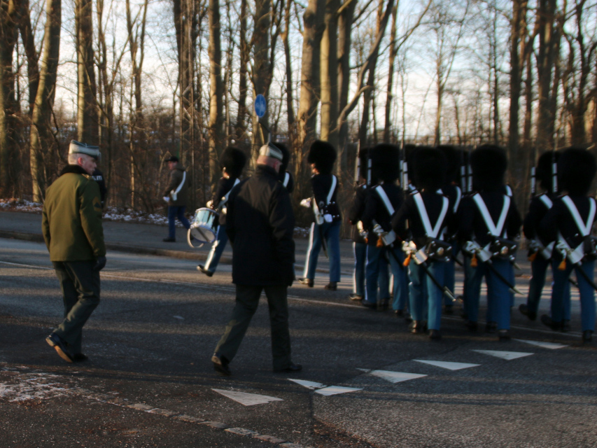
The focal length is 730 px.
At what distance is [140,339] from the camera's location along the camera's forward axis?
7.22m

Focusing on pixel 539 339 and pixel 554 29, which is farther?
pixel 554 29

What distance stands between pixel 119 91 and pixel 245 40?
4736 millimetres

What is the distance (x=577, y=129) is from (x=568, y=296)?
1498 cm

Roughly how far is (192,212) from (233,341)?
17.2 m

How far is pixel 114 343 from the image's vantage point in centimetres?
701

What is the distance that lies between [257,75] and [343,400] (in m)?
16.3

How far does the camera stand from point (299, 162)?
1895 cm

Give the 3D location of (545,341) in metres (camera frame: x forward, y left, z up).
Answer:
(7.73, -2.62, -1.25)

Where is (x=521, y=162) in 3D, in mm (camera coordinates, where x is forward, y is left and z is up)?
(26301, -8054, 2235)

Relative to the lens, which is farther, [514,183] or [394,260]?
[514,183]

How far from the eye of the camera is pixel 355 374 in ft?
20.2

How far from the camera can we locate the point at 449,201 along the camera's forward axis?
8489mm

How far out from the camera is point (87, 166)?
6289 mm

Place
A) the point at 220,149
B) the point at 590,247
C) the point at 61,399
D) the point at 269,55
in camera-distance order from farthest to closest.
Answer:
the point at 269,55 → the point at 220,149 → the point at 590,247 → the point at 61,399

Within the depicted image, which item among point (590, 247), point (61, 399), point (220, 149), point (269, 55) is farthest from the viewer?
point (269, 55)

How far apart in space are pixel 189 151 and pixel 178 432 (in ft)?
59.5

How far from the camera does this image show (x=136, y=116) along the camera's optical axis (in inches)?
907

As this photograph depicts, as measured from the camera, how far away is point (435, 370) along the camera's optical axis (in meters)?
6.39

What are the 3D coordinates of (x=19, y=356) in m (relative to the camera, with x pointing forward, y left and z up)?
(6.35, 2.44, -1.16)

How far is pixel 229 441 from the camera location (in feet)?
14.7

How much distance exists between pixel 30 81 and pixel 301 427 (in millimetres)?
23281

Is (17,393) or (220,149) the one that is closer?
(17,393)
